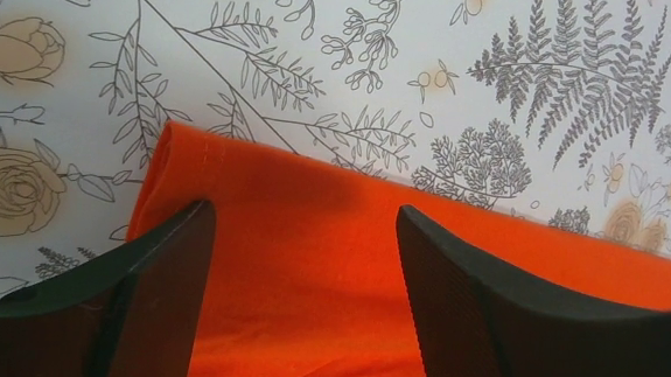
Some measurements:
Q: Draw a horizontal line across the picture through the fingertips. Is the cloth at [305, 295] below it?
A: yes
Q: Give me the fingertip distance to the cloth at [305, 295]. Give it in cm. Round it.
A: 5 cm
